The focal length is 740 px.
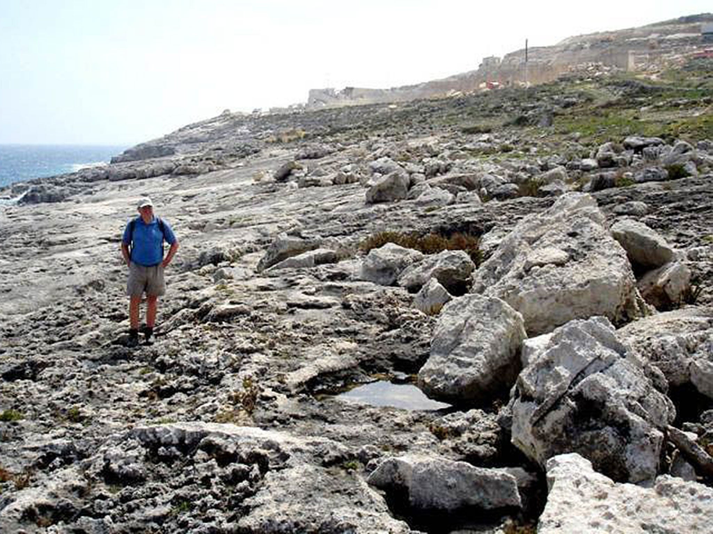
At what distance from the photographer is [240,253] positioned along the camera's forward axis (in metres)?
15.4

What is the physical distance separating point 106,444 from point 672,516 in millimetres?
4615

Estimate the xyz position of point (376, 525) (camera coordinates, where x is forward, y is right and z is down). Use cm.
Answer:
(504, 14, 177)

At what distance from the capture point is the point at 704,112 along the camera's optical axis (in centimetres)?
3178

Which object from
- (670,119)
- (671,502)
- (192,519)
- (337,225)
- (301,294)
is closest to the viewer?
(671,502)

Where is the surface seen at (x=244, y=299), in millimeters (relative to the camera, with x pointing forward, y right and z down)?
(11055, -1674, 494)

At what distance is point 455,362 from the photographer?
7297mm

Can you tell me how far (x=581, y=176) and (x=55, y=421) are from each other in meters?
14.7

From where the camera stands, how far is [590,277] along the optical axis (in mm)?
8242

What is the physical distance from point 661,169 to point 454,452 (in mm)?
12895

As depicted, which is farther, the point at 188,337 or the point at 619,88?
the point at 619,88

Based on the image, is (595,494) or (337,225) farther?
(337,225)

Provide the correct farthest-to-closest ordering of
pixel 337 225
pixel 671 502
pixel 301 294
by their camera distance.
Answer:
pixel 337 225
pixel 301 294
pixel 671 502

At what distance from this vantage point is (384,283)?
11.6 metres

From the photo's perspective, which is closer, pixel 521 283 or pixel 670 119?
pixel 521 283

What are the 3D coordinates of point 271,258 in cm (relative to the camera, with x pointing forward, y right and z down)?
(1377, -159, -16)

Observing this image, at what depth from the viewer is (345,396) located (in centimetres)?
779

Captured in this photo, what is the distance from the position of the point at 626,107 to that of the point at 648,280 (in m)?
32.9

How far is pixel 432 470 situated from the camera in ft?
17.5

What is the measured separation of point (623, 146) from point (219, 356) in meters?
18.2

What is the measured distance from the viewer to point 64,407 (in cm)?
805

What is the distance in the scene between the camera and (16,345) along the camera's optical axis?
10.9 meters

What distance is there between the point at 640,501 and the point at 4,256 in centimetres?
1843
